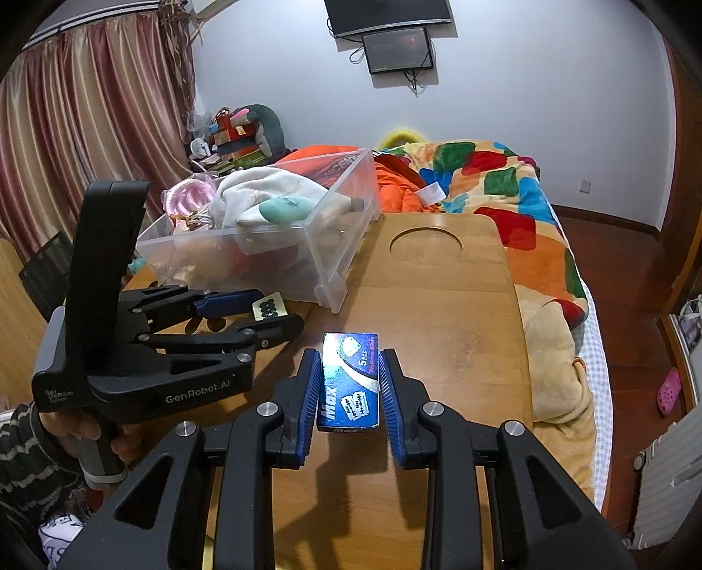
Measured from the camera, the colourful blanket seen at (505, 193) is 55.5 cm away.
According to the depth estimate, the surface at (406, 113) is 142.3 cm from the camera.
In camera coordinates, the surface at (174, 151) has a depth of 154.1 cm.
